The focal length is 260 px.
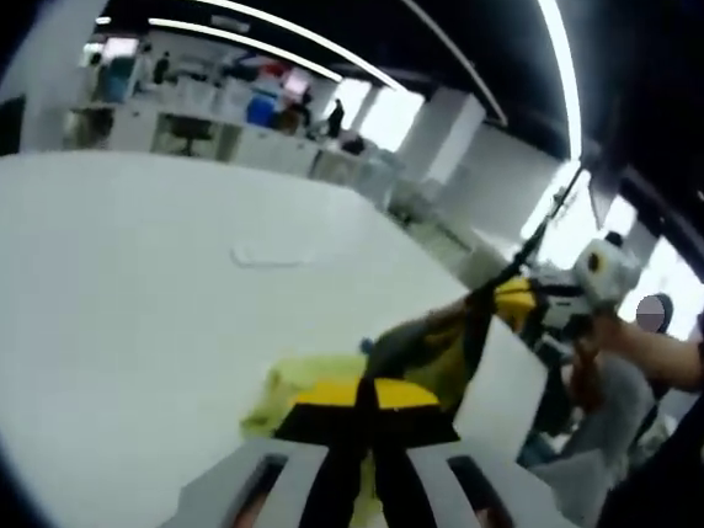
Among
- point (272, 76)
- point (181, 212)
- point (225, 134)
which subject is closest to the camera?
point (181, 212)

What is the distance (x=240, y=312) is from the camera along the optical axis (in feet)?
1.22

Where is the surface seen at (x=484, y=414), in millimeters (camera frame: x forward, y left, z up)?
(388, -247, -284)

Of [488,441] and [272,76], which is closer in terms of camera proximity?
[488,441]

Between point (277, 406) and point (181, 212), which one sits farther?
point (181, 212)

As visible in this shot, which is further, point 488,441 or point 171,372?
point 488,441

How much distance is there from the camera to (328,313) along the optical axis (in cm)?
46.6

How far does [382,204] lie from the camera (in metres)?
2.54

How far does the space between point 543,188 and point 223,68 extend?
824.3 centimetres

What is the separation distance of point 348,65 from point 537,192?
17.870ft

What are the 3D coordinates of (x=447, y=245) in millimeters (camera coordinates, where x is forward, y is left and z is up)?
(4566, -1740, 342)

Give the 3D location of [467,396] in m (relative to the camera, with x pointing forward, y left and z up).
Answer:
(0.416, -0.216, -0.252)

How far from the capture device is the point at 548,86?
213.3 centimetres

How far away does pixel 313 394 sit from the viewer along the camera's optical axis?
90 mm

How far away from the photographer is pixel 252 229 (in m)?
0.58

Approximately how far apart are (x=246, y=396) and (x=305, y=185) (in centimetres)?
91.6

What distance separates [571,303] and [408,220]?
339.3cm

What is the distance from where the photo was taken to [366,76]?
5967mm

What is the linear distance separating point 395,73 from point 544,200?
4029 millimetres

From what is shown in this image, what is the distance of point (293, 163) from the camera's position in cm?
232.3

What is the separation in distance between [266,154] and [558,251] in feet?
14.03

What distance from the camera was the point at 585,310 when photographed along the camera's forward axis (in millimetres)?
210

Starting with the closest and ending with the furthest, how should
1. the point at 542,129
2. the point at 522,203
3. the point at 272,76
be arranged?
1. the point at 542,129
2. the point at 522,203
3. the point at 272,76
